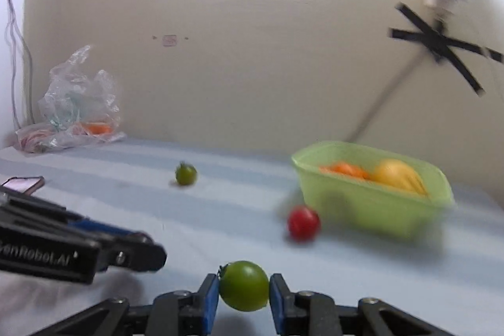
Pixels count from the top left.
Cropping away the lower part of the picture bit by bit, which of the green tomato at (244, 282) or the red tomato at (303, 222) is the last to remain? the red tomato
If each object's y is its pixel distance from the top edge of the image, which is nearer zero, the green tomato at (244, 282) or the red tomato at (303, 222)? the red tomato
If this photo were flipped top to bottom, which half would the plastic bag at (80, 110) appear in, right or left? left
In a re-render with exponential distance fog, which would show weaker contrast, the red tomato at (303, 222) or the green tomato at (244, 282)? the red tomato
